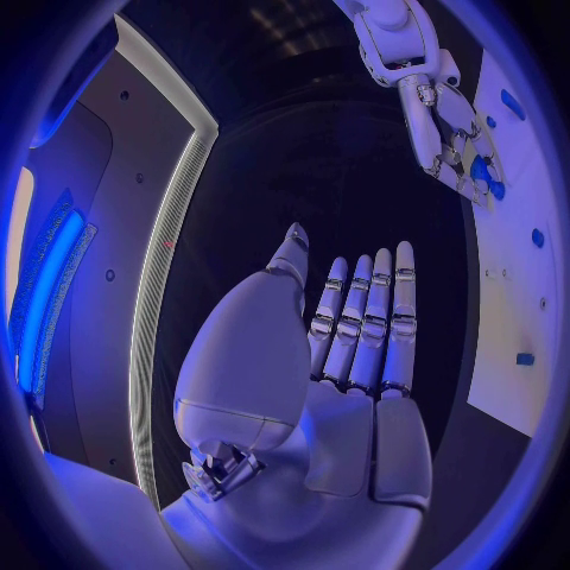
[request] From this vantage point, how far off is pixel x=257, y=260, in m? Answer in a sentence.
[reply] In this image, the depth of pixel x=257, y=260 is roughly 0.660 m.
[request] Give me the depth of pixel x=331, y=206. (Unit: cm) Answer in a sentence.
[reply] Pixel x=331, y=206 is at a depth of 56.3 cm.
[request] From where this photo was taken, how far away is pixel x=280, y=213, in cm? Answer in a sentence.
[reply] The distance from the camera to pixel x=280, y=213 is 66.5 cm.
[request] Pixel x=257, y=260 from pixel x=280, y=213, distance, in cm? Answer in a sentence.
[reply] The Euclidean distance from pixel x=257, y=260 to pixel x=280, y=213 measures 19.1 cm.
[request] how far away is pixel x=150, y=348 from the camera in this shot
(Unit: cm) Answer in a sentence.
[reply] Measured from the camera, pixel x=150, y=348 is 87.2 cm away.
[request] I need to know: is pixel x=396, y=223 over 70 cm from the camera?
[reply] No.
